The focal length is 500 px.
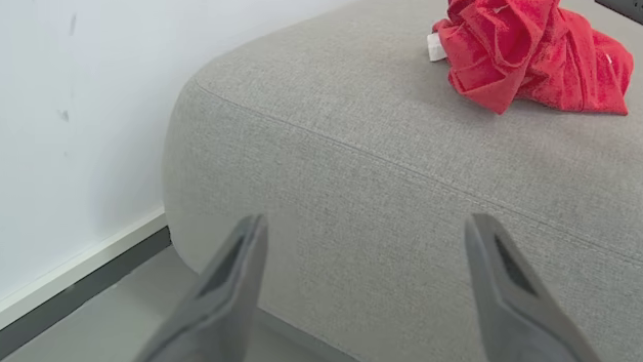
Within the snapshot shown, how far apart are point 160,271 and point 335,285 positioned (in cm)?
33.4

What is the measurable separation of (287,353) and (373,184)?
29.3cm

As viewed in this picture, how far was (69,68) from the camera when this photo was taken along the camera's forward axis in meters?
0.532

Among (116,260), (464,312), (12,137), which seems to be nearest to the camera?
(464,312)

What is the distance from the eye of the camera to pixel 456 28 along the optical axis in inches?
16.77

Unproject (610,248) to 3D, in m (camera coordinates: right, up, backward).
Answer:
(0.213, -0.050, -0.344)

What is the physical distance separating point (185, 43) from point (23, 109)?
213 mm

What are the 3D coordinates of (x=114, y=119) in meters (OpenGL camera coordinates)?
(-0.237, 0.070, -0.596)

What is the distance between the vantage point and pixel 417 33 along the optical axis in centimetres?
55.8

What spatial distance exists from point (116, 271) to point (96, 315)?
6.2cm

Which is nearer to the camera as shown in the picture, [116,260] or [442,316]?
[442,316]

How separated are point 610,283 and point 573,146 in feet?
0.389

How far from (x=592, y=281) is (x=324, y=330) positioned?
0.249 metres

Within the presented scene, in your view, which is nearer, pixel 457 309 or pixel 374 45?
pixel 457 309

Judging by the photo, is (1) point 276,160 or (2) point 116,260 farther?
(2) point 116,260

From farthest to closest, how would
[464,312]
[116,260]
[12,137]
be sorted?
[116,260] → [12,137] → [464,312]

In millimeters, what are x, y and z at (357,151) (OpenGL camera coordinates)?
(32, 24, -420)

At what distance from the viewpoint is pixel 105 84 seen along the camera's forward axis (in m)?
0.574

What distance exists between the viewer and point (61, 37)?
515 mm

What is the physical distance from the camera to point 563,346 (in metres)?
0.091

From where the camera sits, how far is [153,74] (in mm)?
622

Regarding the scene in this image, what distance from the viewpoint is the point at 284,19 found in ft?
2.597

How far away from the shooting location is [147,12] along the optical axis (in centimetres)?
58.7
